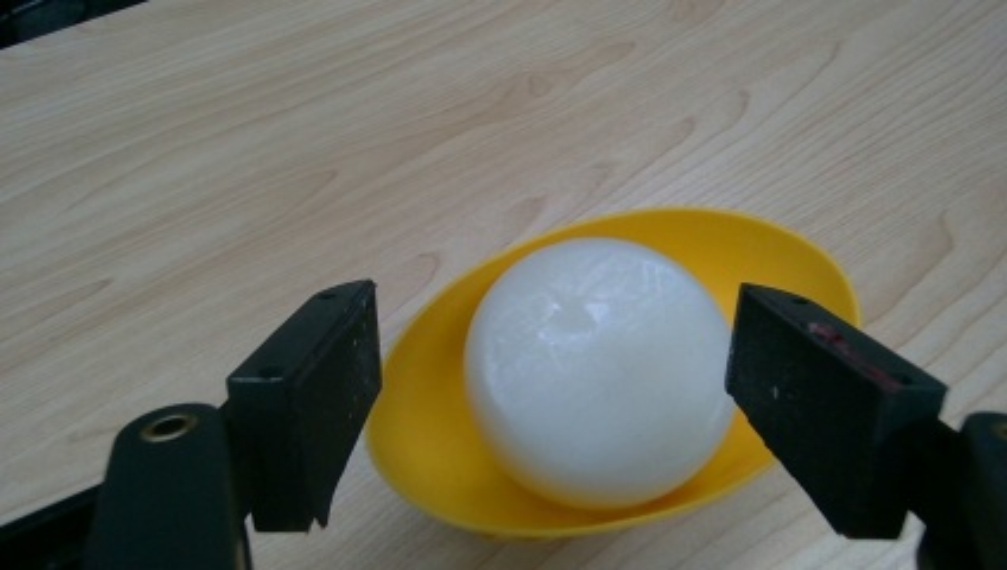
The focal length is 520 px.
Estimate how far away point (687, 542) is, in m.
0.155
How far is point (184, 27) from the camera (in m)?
0.278
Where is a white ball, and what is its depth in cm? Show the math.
Location: (599, 366)
Endpoints: (599, 238), (599, 502)
Apparent span = 502 − 238 = 264 px
Real span ≈ 6.2 cm
Depth = focal length × real span / apparent span = 520 × 6.2 / 264 = 12.2 cm
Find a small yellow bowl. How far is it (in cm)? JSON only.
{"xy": [758, 250], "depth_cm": 14.5}
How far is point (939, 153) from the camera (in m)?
0.224
